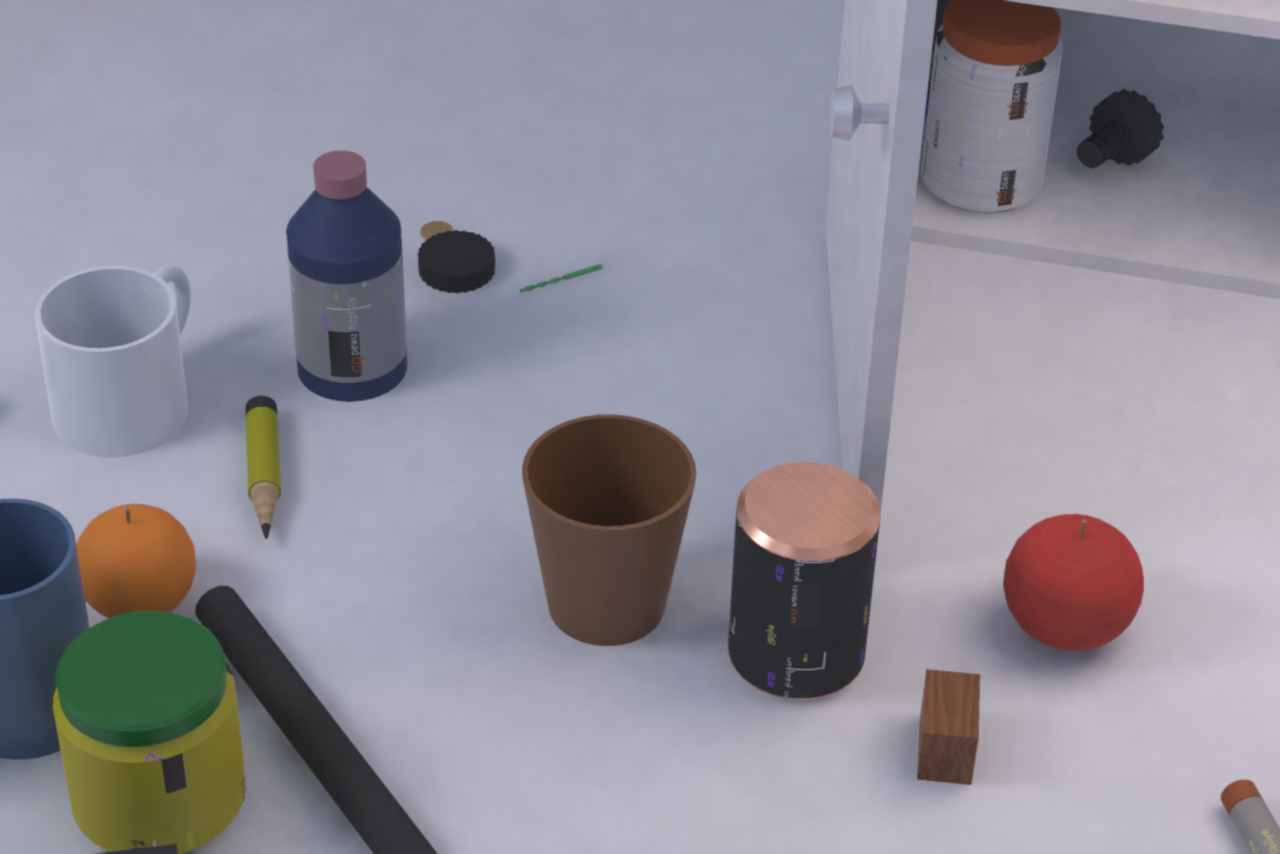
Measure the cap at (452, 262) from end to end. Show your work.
True size ≈ 4.8 cm
Endpoints: (418, 262), (494, 262)
Apparent size = 494 − 418 = 76 px
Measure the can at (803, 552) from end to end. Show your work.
True size ≈ 12.7 cm
Endpoints: (788, 698), (813, 462)
Apparent size = √((813 − 788)² + (698 − 462)²) = 237 px
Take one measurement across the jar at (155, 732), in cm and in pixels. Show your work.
True size ≈ 8.6 cm
Endpoints: (59, 743), (239, 723)
Apparent size = √((239 − 59)² + (743 − 723)²) = 181 px
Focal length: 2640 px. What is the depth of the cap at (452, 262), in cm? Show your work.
Distance = focal length × true size ÷ apparent size = 2640 × 4.8 ÷ 76 = 166.7 cm
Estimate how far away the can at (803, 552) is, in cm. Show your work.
Distance = focal length × true size ÷ apparent size = 2640 × 12.7 ÷ 237 = 141.5 cm
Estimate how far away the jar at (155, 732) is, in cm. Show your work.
Distance = focal length × true size ÷ apparent size = 2640 × 8.6 ÷ 181 = 125.4 cm
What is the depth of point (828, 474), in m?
1.368
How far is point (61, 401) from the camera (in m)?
1.516
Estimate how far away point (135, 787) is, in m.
1.263
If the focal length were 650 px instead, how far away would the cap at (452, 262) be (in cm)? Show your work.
Distance = focal length × true size ÷ apparent size = 650 × 4.8 ÷ 76 = 41.1 cm
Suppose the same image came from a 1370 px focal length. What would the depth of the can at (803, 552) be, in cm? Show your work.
Distance = focal length × true size ÷ apparent size = 1370 × 12.7 ÷ 237 = 73.4 cm
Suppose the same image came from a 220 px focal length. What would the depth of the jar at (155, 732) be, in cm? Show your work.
Distance = focal length × true size ÷ apparent size = 220 × 8.6 ÷ 181 = 10.5 cm
